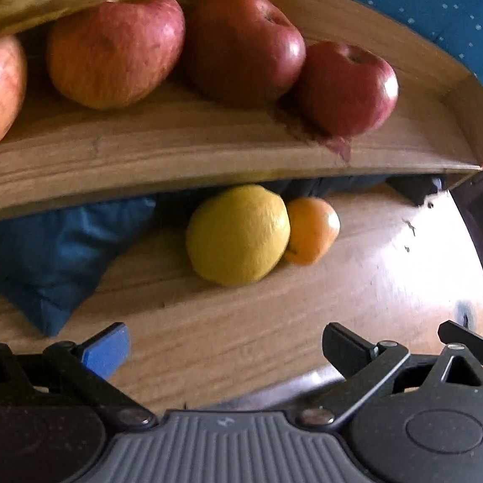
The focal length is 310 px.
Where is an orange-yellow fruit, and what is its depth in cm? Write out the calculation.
Position in the image: (312, 230)
Endpoints: (310, 264), (314, 197)
Apparent size = sqrt((314 - 310)^2 + (264 - 197)^2) = 67 px
Real size: about 4.3 cm
Depth = focal length * real size / apparent size = 310 * 4.3 / 67 = 19.9 cm
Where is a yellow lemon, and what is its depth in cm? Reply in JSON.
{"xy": [238, 234], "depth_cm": 16.0}
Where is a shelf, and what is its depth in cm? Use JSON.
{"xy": [139, 156], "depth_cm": 13.4}
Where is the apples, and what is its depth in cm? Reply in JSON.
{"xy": [242, 43], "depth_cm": 12.2}
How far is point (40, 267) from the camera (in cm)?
13.3
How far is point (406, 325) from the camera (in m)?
0.24
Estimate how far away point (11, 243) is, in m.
0.12
